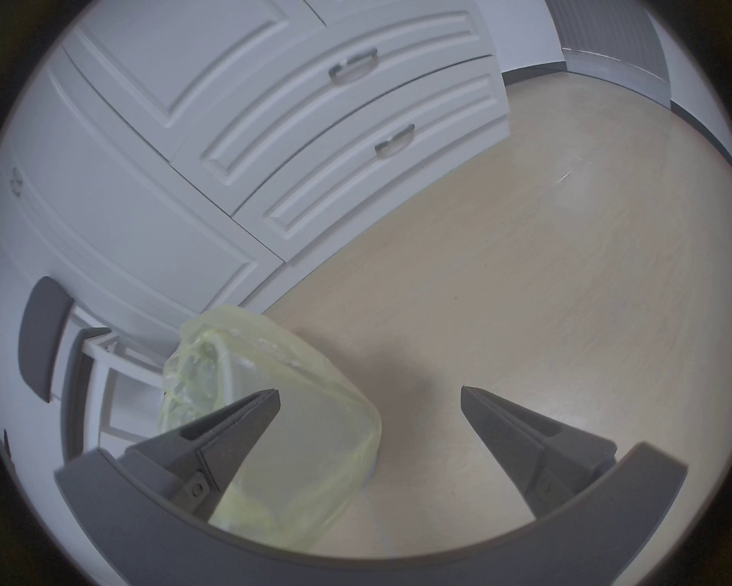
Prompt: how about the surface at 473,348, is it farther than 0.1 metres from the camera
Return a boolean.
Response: true

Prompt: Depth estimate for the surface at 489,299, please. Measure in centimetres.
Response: The depth is 28.1 centimetres.

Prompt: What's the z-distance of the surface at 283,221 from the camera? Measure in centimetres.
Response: Roughly 43.3 centimetres.

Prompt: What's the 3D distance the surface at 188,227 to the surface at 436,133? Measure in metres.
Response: My estimate is 0.631 metres.

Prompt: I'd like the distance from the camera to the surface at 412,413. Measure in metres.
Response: Close to 0.258 metres.

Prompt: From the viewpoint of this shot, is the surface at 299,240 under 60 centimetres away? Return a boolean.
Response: true

